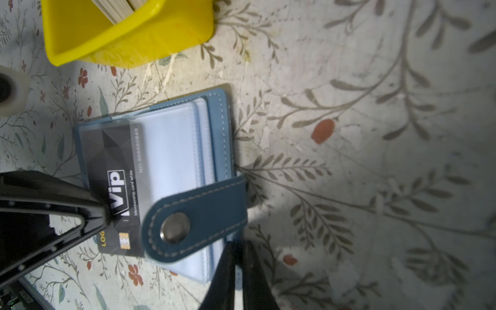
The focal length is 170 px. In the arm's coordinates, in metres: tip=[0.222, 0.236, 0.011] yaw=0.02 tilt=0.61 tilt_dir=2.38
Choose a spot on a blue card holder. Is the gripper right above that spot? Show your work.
Blue card holder: pixel (217, 129)
Going straight down, the gripper lands at: (241, 251)
Gap right in the image ≈ -0.011 m
Gap up in the image ≈ 0.062 m
Image right, in the arm's axes = (cos(yaw), sin(yaw)) = (cos(0.02), sin(0.02)) = (1.000, 0.020)
Image up, in the arm's axes = (-sin(yaw), cos(yaw)) = (-0.020, 1.000)
Move = gap right * image right + gap up * image up = -0.011 * (1.000, 0.020) + 0.062 * (-0.020, 1.000) = (-0.012, 0.062) m
Target = tip + move = (0.222, 0.236) + (-0.012, 0.062) = (0.210, 0.298) m
Length of the move = sqrt((-0.012)^2 + 0.062^2) = 0.063 m
Lined up (within 0.02 m)? 0.063 >= 0.02, so no
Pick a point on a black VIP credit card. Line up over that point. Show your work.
Black VIP credit card: pixel (115, 187)
Going straight down, the gripper lands at: (241, 251)
Gap right in the image ≈ -0.086 m
Gap up in the image ≈ 0.027 m
Image right, in the arm's axes = (cos(yaw), sin(yaw)) = (cos(0.02), sin(0.02)) = (1.000, 0.020)
Image up, in the arm's axes = (-sin(yaw), cos(yaw)) = (-0.020, 1.000)
Move = gap right * image right + gap up * image up = -0.086 * (1.000, 0.020) + 0.027 * (-0.020, 1.000) = (-0.087, 0.025) m
Target = tip + move = (0.222, 0.236) + (-0.087, 0.025) = (0.135, 0.261) m
Length of the move = sqrt((-0.087)^2 + 0.025^2) = 0.091 m
Lined up to begin with (within 0.02 m)? 0.091 >= 0.02, so no
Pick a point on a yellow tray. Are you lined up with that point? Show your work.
Yellow tray: pixel (129, 40)
Going straight down, the gripper lands at: (241, 251)
Gap right in the image ≈ -0.041 m
Gap up in the image ≈ 0.099 m
Image right, in the arm's axes = (cos(yaw), sin(yaw)) = (cos(0.02), sin(0.02)) = (1.000, 0.020)
Image up, in the arm's axes = (-sin(yaw), cos(yaw)) = (-0.020, 1.000)
Move = gap right * image right + gap up * image up = -0.041 * (1.000, 0.020) + 0.099 * (-0.020, 1.000) = (-0.043, 0.098) m
Target = tip + move = (0.222, 0.236) + (-0.043, 0.098) = (0.179, 0.334) m
Length of the move = sqrt((-0.043)^2 + 0.098^2) = 0.107 m
Lined up (within 0.02 m)? 0.107 >= 0.02, so no
